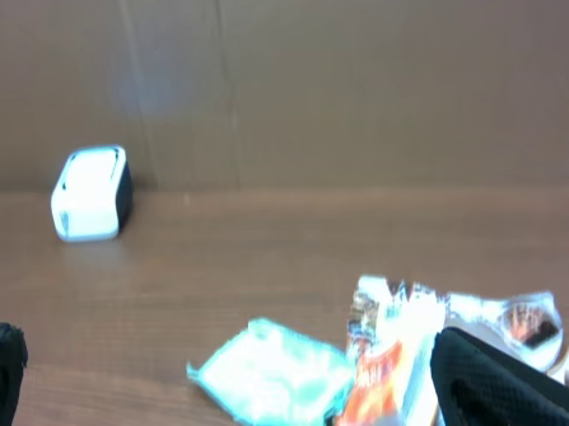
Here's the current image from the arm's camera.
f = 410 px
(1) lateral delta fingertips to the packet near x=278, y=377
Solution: In the left-right direction, the packet near x=278, y=377 is displaced from the claw by 1.1 in right.
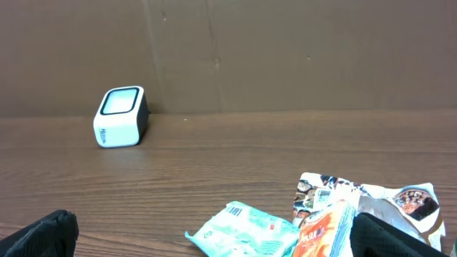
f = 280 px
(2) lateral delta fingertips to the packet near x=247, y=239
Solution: In the left-right direction, the packet near x=247, y=239 is displaced from the claw by 1.1 in right.
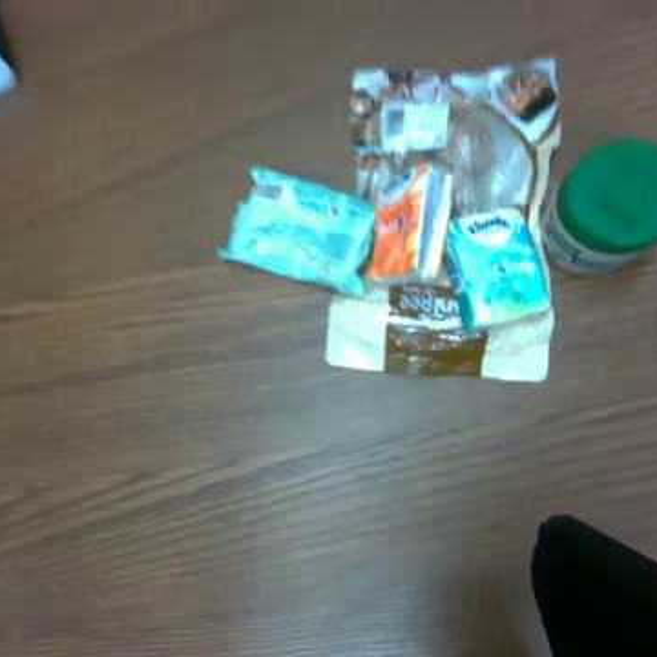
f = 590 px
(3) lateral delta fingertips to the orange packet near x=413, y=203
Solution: In the left-right direction, the orange packet near x=413, y=203 is displaced from the claw by 4.0 in right.
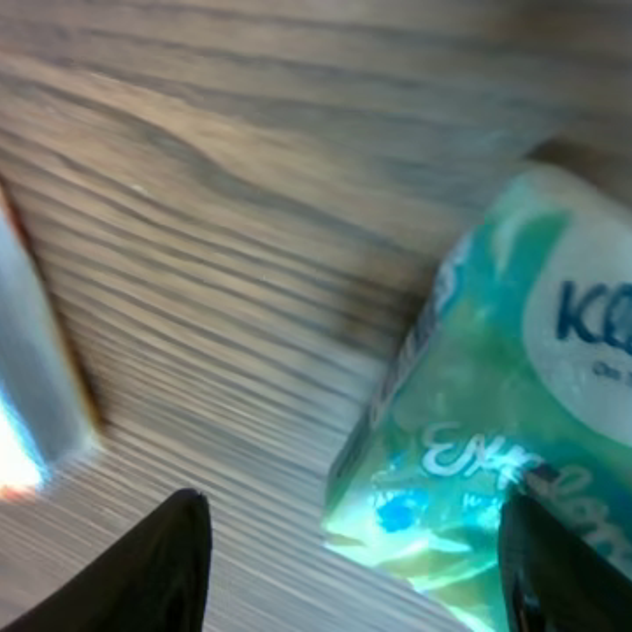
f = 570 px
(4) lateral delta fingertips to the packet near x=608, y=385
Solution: In the left-right direction, the packet near x=608, y=385 is displaced from the claw by 1.3 in right.
